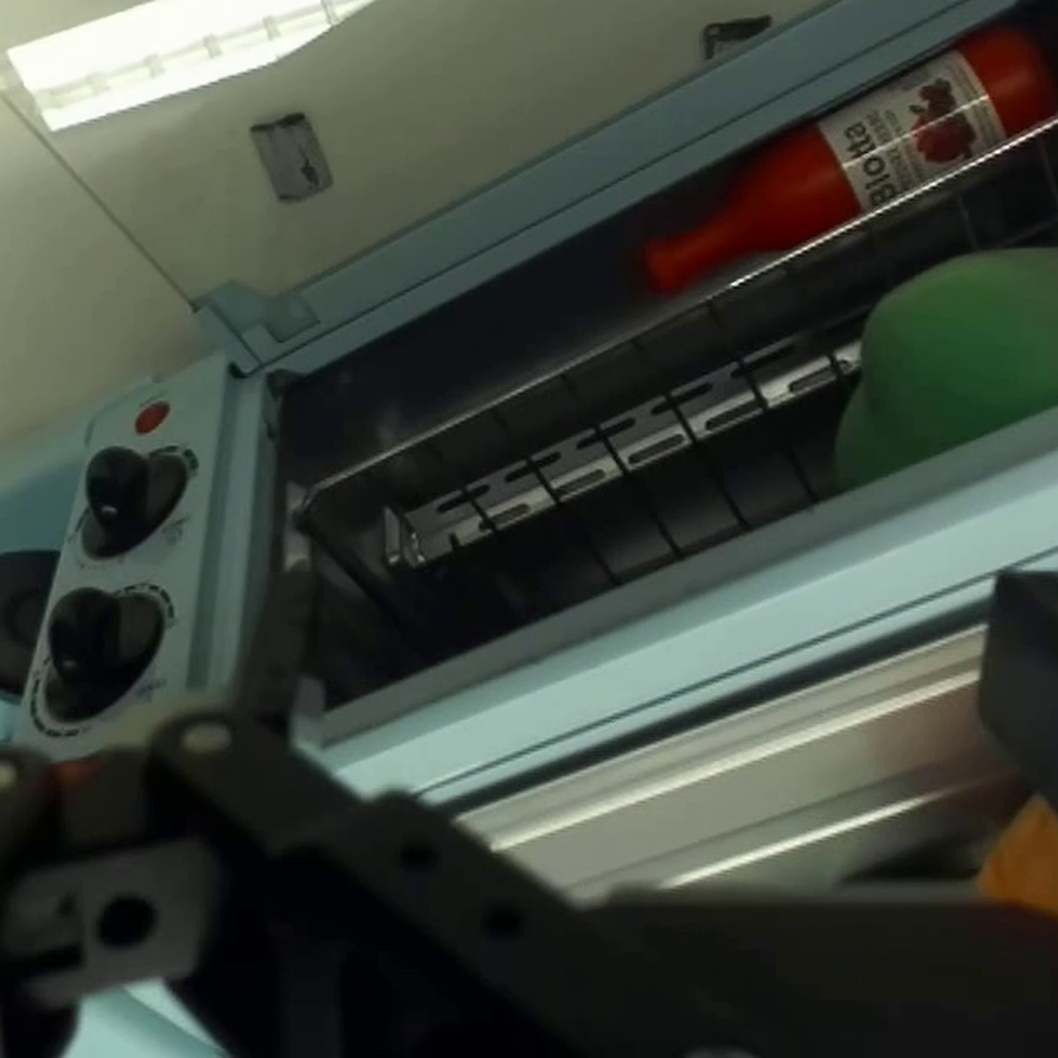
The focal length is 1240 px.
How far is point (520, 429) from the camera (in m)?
0.372
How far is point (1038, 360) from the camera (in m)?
0.270
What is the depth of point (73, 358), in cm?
42.8
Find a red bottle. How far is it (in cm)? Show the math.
Pixel: (976, 93)
Edge pixels: (818, 118), (868, 210)
Span in pixels = sqrt((868 - 818)^2 + (210 - 118)^2) = 105 px
Real span ≈ 2.9 cm
Distance = focal length * real span / span in pixels = 1240 * 2.9 / 105 = 34.2 cm
